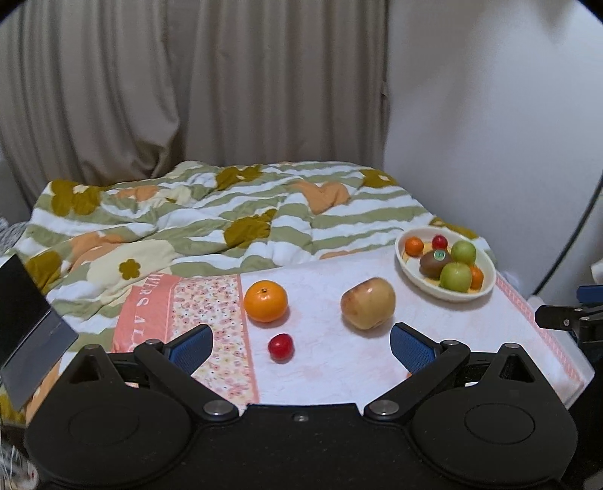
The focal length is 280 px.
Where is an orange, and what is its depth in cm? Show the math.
Location: (264, 302)
Edge pixels: (244, 301), (287, 301)
Size in pixels = 287 - 244 = 43 px
True size ~ 5.7 cm
Distance = focal length * true size / size in pixels = 280 * 5.7 / 43 = 37.1 cm
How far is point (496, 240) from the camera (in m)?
0.88
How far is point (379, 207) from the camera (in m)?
1.02
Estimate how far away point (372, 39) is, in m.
1.11
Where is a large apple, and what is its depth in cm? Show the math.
Location: (369, 303)
Edge pixels: (344, 317), (394, 291)
Size in pixels = sqrt((394 - 344)**2 + (317 - 291)**2) = 56 px
True size ~ 7.2 cm
Distance = focal length * true size / size in pixels = 280 * 7.2 / 56 = 36.0 cm
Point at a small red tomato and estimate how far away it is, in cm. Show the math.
Location: (281, 344)
Edge pixels: (277, 335), (285, 360)
Size in pixels = sqrt((285 - 277)**2 + (360 - 335)**2) = 26 px
True size ~ 3.2 cm
Distance = focal length * true size / size in pixels = 280 * 3.2 / 26 = 34.5 cm
